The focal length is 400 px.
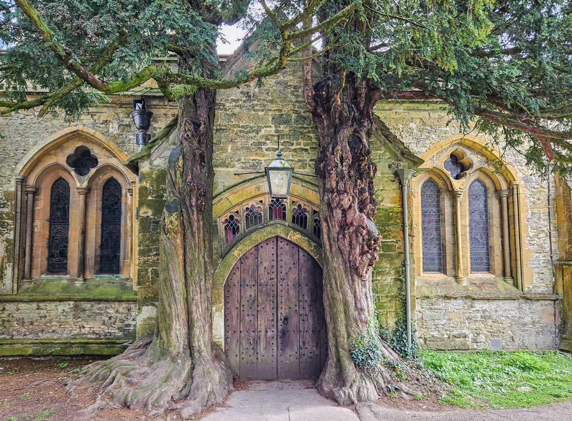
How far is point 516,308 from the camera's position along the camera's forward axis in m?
8.69

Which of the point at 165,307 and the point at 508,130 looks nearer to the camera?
the point at 165,307

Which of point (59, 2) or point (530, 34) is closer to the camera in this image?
point (59, 2)

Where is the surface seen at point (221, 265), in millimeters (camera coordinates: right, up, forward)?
(-1046, -887, 6463)

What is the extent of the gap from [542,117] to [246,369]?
600cm

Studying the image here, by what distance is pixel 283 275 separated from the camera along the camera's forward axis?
21.9 ft

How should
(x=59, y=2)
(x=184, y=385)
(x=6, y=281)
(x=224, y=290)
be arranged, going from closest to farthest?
(x=59, y=2) < (x=184, y=385) < (x=224, y=290) < (x=6, y=281)

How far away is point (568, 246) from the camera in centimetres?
865

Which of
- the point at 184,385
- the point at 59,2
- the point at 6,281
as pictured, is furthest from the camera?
the point at 6,281

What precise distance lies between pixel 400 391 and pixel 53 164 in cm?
837

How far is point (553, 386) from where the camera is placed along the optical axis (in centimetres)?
633

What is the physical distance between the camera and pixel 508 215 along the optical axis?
9149 millimetres

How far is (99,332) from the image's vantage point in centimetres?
830

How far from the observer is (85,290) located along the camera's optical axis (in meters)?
8.47

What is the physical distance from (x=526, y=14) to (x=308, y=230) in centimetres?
427

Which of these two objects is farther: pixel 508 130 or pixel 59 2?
pixel 508 130

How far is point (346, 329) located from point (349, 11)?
4.17 metres

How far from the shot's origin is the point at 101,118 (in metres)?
8.79

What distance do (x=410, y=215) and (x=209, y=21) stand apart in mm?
4613

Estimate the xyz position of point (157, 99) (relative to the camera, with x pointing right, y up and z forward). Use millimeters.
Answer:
(-2811, 2429, 8643)

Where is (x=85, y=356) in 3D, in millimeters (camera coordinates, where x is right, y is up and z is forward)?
(-4089, -2977, 8095)

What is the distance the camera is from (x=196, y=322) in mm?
5713

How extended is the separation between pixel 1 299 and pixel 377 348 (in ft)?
25.2
